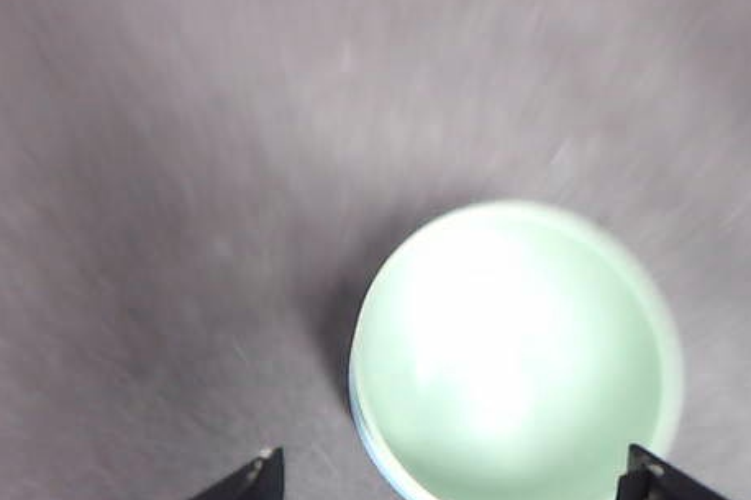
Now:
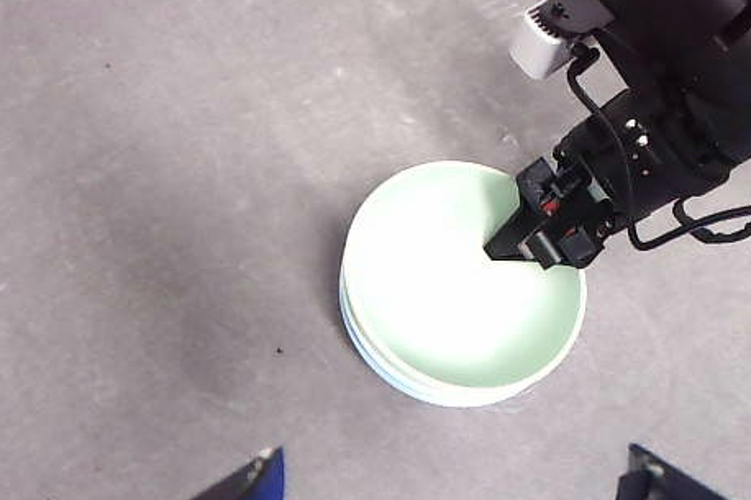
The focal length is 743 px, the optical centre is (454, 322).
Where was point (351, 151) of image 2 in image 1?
[363, 172]
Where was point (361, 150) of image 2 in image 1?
[376, 170]
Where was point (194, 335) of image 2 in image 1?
[160, 433]
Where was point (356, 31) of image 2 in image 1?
[369, 3]
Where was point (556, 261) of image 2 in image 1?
moved
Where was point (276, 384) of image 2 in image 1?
hidden
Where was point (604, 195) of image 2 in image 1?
moved
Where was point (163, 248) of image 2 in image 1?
[119, 312]
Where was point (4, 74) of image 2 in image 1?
out of view
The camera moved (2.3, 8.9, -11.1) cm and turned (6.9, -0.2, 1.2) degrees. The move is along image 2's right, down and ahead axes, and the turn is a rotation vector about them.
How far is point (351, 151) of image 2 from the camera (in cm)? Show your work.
Match in image 1: (363, 172)
Lens distortion: small
Without the rotation = (363, 172) rotated by (-6.9, 0.2, -1.2) degrees = (365, 265)
Shift in y = 265 - 151 = 114 px
Pixels from centre = 265 - 322 = -57 px
Depth = (focal length * move down - pixels from centre * move ahead) / shift = (743 * 8.9 - (-57) * (-11.1)) / 114 = (6612.7 - 632.7) / 114 = 5980 / 114 = 52.5 cm
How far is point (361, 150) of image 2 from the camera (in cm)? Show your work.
Match in image 1: (376, 170)
Lens distortion: small
Without the rotation = (376, 170) rotated by (-6.9, 0.2, -1.2) degrees = (378, 263)
Shift in y = 263 - 150 = 113 px
Pixels from centre = 263 - 322 = -59 px
Depth = (focal length * move down - pixels from centre * move ahead) / shift = (743 * 8.9 - (-59) * (-11.1)) / 113 = (6612.7 - 654.9) / 113 = 5957.8 / 113 = 52.7 cm
